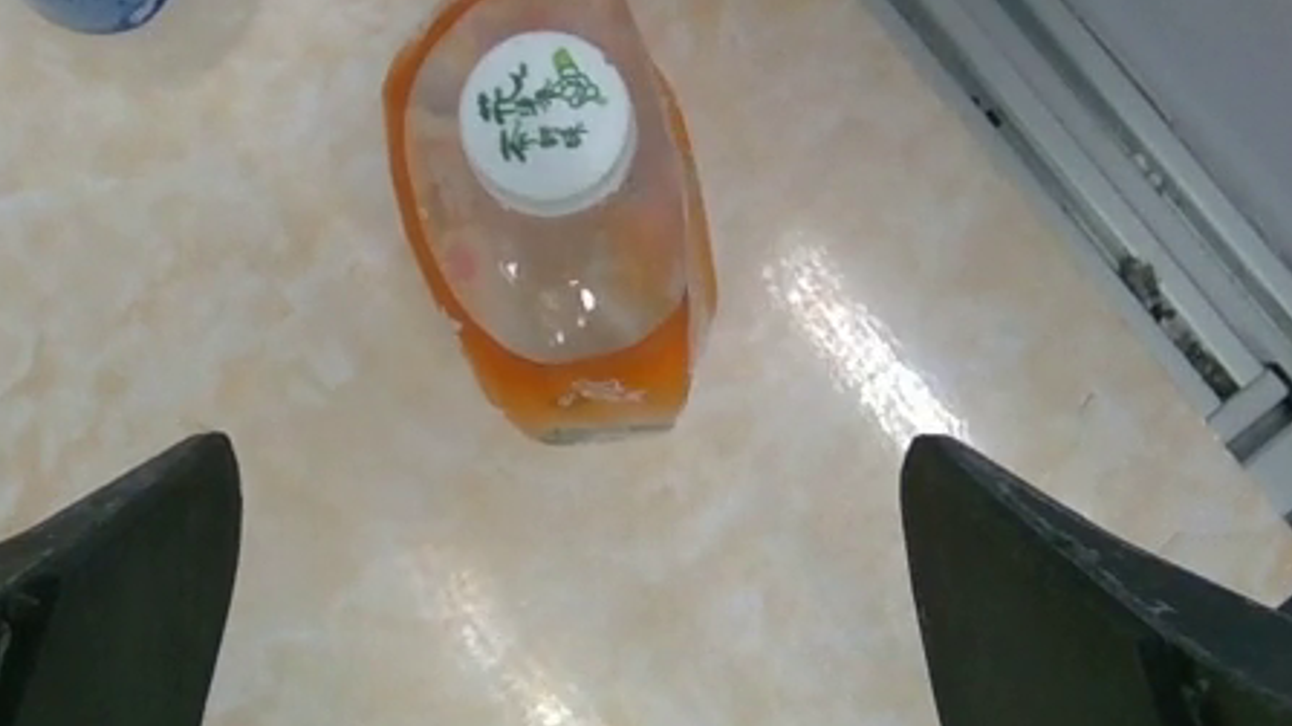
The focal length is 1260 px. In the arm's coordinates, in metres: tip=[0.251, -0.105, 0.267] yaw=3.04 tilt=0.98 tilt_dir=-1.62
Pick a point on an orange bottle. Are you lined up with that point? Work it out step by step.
Orange bottle: at (536, 128)
Going straight down, the gripper lands at: (623, 431)
Offset right in the image ≈ -0.011 m
Offset up in the image ≈ 0.051 m
Image right, in the arm's axes = (cos(yaw), sin(yaw)) = (cos(3.04), sin(3.04)) = (-0.995, 0.101)
Image up, in the arm's axes = (-sin(yaw), cos(yaw)) = (-0.101, -0.995)
Move = offset right × image right + offset up × image up = -0.011 × (-0.995, 0.101) + 0.051 × (-0.101, -0.995) = (0.006, -0.052) m
Target = tip + move = (0.251, -0.105) + (0.006, -0.052) = (0.257, -0.157) m
Length of the move = √(0.006² + (-0.052)²) = 0.052 m
Lined up (within 0.02 m)? 0.052 ≥ 0.02, so no
